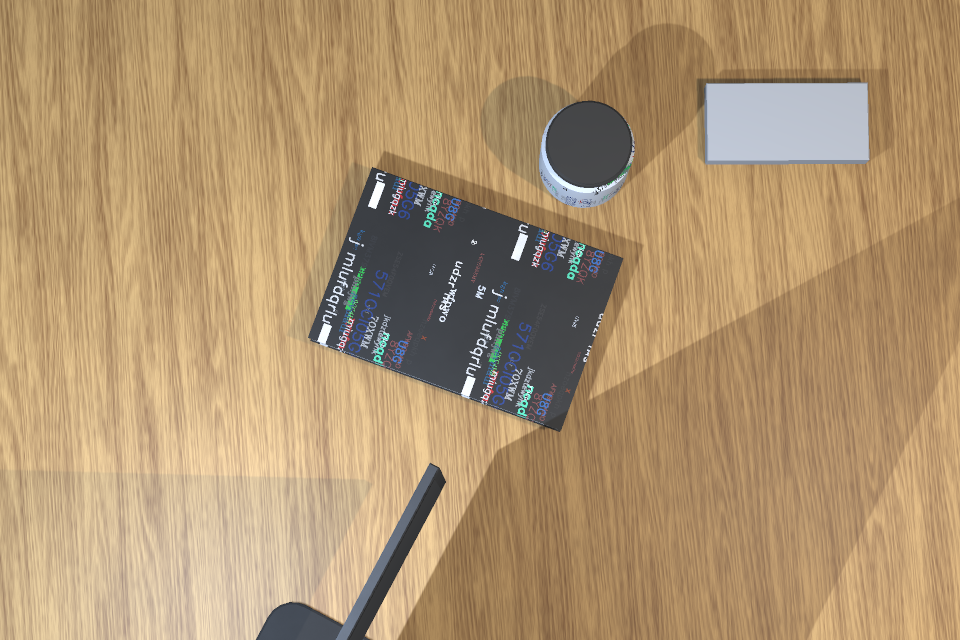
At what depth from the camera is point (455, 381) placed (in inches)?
79.53

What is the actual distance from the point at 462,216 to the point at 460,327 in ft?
0.338

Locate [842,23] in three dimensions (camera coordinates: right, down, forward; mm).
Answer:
(343, -280, 2087)

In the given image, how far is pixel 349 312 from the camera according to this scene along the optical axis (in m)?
2.027

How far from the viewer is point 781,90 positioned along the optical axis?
2057mm

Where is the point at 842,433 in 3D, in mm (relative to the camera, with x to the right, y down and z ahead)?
(336, 105, 2046)

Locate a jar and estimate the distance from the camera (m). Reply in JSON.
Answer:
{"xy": [586, 154], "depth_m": 1.960}

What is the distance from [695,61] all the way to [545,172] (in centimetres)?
19.7

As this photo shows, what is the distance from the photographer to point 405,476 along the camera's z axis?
2.042m

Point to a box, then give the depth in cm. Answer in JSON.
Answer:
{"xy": [786, 123], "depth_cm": 205.3}

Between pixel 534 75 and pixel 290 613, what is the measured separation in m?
0.551

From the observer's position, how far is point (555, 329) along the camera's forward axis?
6.644 ft

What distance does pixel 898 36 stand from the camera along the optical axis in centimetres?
208.5

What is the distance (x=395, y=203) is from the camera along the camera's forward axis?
2.037 metres

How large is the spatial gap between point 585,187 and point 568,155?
0.107ft

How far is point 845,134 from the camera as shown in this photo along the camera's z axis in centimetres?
205.2
